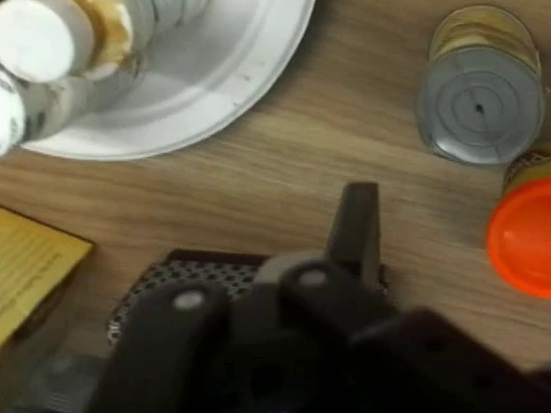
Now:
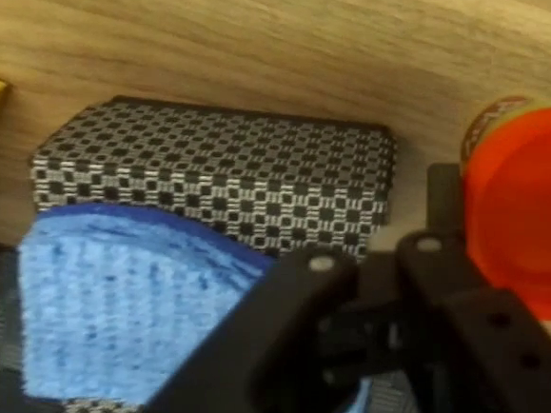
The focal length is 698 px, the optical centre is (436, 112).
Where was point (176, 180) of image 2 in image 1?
hidden
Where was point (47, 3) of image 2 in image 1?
[118, 186]
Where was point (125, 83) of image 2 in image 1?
[179, 239]
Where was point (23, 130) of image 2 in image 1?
[107, 275]
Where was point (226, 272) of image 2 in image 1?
hidden
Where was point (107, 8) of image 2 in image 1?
[162, 187]
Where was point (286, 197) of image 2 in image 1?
hidden
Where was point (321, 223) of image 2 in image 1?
hidden
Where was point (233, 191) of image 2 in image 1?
hidden
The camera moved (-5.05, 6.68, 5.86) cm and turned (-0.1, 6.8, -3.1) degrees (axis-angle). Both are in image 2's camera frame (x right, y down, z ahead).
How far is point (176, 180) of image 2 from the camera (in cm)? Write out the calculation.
Match in image 1: hidden, so can't triangulate
Depth by eye ≈ 22.2 cm
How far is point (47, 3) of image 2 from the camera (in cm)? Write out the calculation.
Match in image 1: (118, 186)
Lens distortion: small
Corrected for the turn = (118, 186) rotated by (0.1, -6.8, 3.1) degrees = (8, 169)
Parallax in y = 169 - 3 = 166 px
Pixels from centre = 169 - 112 = 57 px
Depth = (focal length × move down - pixels from centre × move ahead) / parallax = (698 × 6.68 - 57 × 5.86) / 166 = (4662.64 - 334.02) / 166 = 4328.62 / 166 = 26.1 cm
